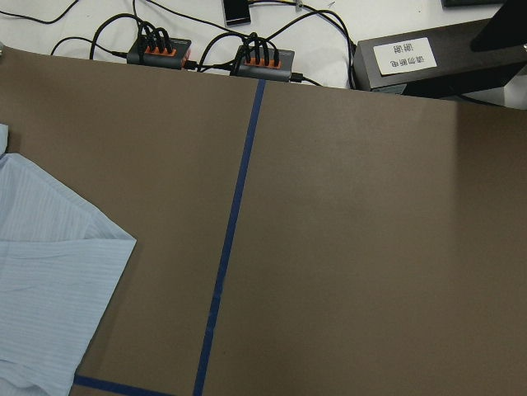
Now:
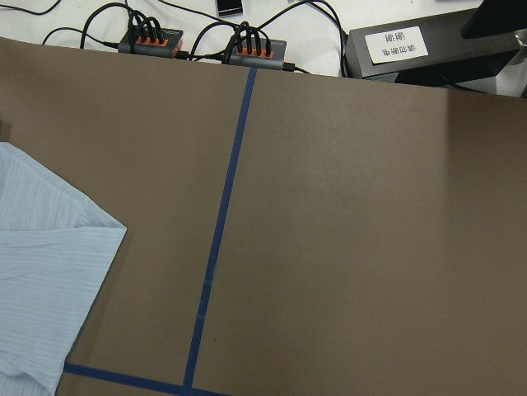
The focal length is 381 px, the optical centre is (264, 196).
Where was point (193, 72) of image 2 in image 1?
[203, 84]
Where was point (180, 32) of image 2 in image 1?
[188, 42]
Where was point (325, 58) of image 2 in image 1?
[333, 67]
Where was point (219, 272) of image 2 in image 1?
[228, 285]
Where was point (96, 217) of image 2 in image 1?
[106, 229]
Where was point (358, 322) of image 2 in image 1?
[367, 336]
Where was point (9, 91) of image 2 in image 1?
[19, 102]
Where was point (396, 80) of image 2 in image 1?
[404, 92]
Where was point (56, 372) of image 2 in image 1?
[66, 384]
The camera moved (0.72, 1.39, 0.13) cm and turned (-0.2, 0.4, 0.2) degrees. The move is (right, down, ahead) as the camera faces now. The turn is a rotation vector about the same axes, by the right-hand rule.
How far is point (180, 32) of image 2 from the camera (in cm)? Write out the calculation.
In image 1: (188, 42)
Lens distortion: small
With the camera's turn undone = (188, 42) rotated by (0.2, -0.4, -0.2) degrees = (185, 41)
Parallax in y = 41 - 32 = 9 px, too small to triangulate
Estimated depth ≈ 62.5 cm
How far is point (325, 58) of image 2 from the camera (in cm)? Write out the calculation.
In image 1: (333, 67)
Lens distortion: small
With the camera's turn undone = (333, 67) rotated by (0.2, -0.4, -0.2) degrees = (330, 65)
Parallax in y = 65 - 58 = 7 px, too small to triangulate
Estimated depth ≈ 62.1 cm
